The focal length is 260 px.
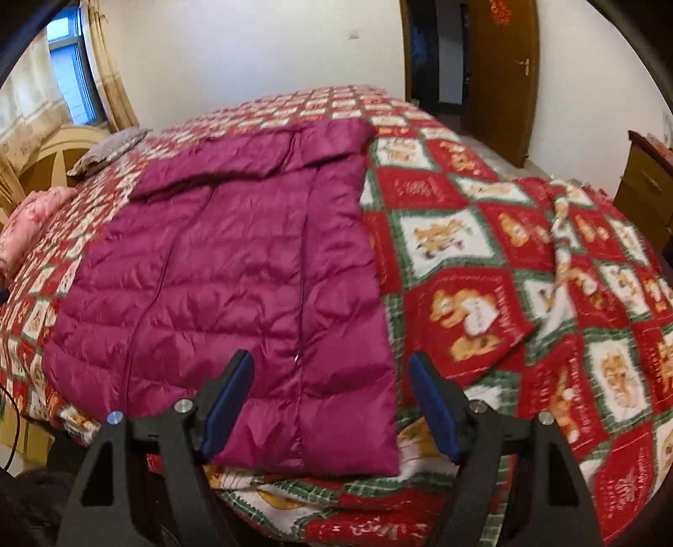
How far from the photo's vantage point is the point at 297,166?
0.961 feet

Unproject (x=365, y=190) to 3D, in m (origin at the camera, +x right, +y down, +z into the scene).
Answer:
(0.039, -0.105, 0.267)

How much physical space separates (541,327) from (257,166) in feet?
1.099

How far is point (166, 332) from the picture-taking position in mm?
166

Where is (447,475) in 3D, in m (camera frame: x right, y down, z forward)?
(0.055, 0.089, 0.087)

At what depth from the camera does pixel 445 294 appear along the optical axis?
156 mm

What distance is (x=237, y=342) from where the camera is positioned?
16.3 centimetres

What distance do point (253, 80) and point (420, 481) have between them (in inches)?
92.48

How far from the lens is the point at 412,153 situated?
0.331 meters

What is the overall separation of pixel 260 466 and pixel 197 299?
128 millimetres

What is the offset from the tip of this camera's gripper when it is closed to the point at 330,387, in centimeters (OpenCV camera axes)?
(0.0, 2.3, 1.4)

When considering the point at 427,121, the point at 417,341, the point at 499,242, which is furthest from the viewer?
the point at 427,121

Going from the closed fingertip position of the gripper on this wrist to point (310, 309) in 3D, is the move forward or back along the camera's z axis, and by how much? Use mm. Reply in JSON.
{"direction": "forward", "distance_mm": 43}

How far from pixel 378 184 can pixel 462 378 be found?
225 millimetres

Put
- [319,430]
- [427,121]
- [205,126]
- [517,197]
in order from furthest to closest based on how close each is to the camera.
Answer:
[205,126] > [427,121] > [517,197] > [319,430]

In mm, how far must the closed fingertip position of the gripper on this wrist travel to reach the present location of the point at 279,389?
45

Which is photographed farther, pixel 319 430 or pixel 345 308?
pixel 345 308

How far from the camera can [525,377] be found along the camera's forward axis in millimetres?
103

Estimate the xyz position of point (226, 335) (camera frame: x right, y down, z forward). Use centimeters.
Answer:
(-7.2, 3.4, 16.8)

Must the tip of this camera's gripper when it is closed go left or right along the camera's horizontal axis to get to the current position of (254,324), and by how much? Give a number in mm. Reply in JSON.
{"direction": "left", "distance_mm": 53}

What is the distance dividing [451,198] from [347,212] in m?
0.122

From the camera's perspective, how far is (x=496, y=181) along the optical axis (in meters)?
0.275

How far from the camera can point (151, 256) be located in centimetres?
22.5

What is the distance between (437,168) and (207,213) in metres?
0.291

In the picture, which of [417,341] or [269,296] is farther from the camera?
[269,296]

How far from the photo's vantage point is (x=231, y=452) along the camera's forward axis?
0.399 feet

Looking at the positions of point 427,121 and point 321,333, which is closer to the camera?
point 321,333
